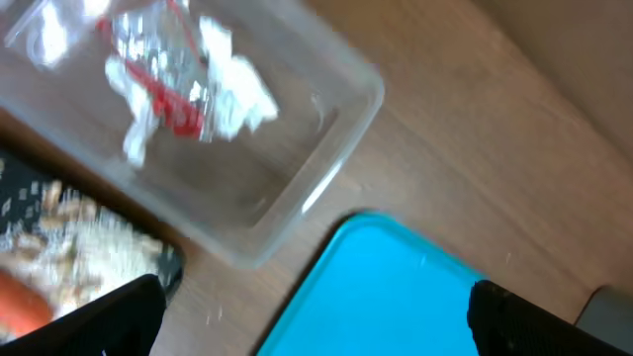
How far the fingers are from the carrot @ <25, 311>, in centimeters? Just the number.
32.5
